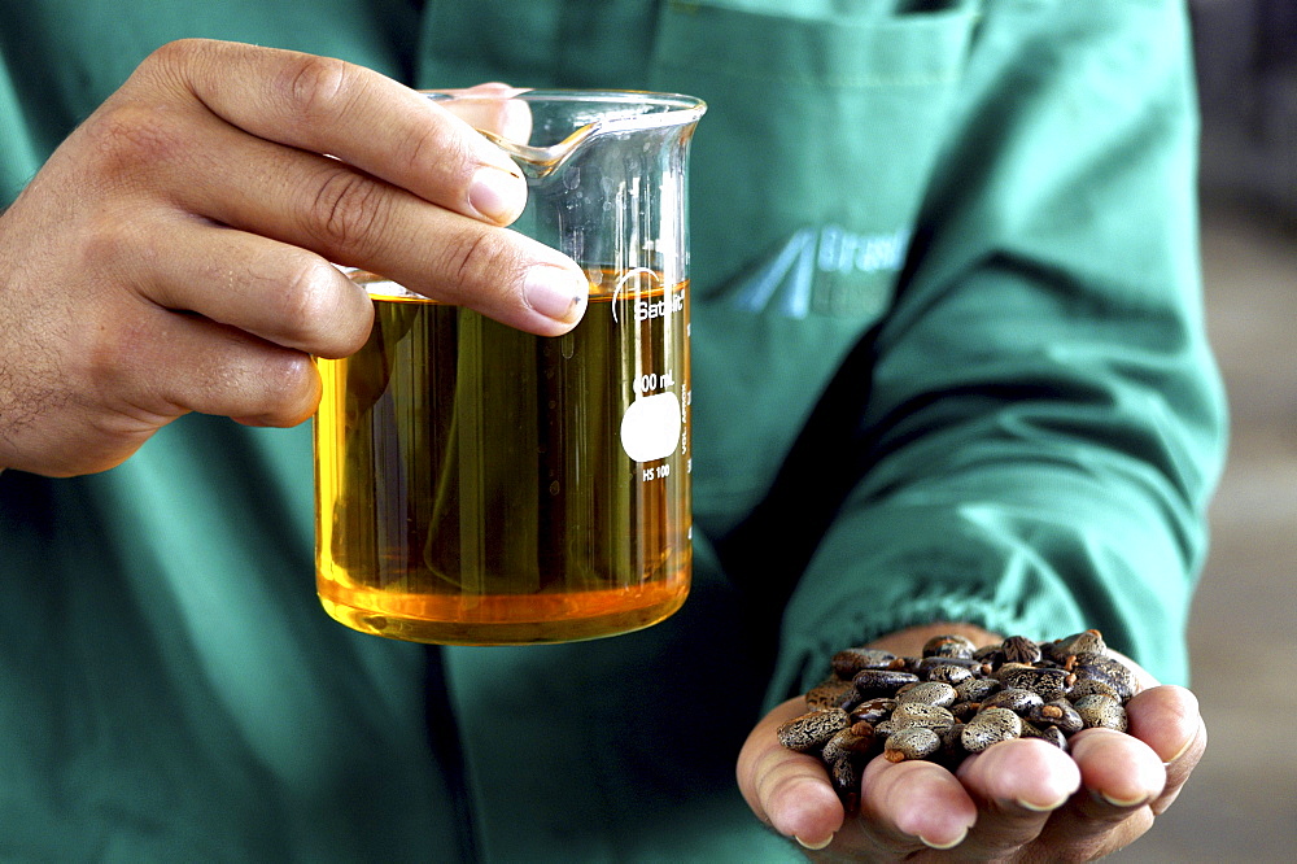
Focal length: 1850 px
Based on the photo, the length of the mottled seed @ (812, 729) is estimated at 1.8 cm.
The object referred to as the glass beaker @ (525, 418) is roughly 13.0 cm long.
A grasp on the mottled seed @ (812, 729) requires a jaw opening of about 0.8 cm.
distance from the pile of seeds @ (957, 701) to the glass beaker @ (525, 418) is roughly 13.0 cm
